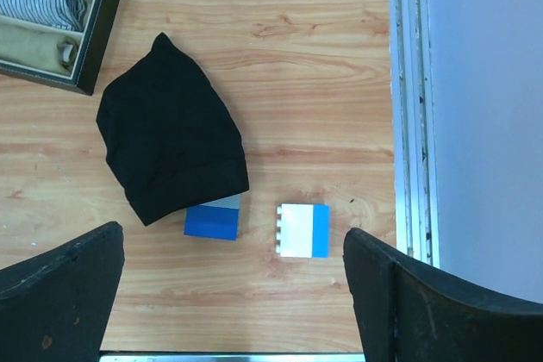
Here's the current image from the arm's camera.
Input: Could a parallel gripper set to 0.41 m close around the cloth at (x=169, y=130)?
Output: Yep
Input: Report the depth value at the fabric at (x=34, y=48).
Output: It's about 0.454 m away.
